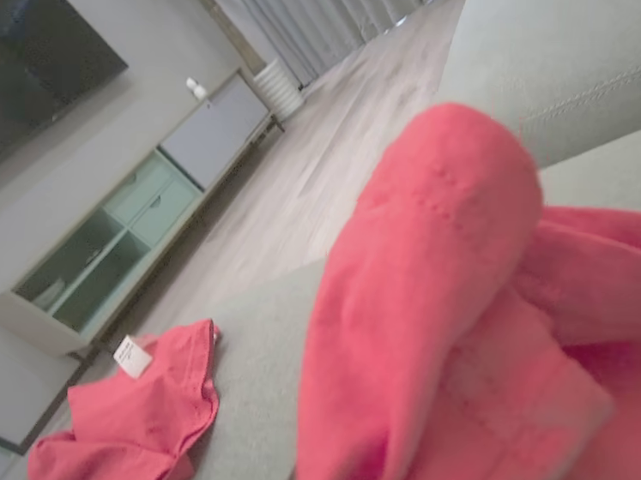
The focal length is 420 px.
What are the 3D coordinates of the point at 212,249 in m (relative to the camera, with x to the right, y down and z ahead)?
(-0.533, 0.057, 2.228)

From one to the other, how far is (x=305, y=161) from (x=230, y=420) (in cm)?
203.3

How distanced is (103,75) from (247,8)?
171.4cm

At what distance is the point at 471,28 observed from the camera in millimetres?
728

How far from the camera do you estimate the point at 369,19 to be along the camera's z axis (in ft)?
11.799

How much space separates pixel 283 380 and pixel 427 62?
2.151 meters

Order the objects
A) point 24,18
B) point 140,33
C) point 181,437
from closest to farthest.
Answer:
point 181,437, point 24,18, point 140,33

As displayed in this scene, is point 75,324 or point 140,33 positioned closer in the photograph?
point 75,324

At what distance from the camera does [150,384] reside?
1.200 feet

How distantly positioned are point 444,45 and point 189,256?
5.624 ft

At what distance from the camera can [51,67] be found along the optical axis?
2454 mm

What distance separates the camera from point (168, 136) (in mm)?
2469

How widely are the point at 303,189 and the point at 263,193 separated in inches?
18.84

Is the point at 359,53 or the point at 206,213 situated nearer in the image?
the point at 206,213

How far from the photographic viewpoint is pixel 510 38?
0.559m

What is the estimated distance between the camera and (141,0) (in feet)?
10.253

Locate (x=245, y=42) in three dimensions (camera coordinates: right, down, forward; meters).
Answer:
(-0.525, -1.425, 3.386)

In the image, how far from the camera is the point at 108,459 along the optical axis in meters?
0.338

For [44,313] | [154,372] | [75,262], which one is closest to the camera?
[154,372]

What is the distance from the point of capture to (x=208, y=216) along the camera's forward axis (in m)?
2.812

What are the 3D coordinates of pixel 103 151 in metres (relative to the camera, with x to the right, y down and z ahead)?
(-1.193, -0.480, 2.613)

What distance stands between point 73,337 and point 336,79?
2.532 meters

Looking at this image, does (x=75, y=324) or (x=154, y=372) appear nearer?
(x=154, y=372)
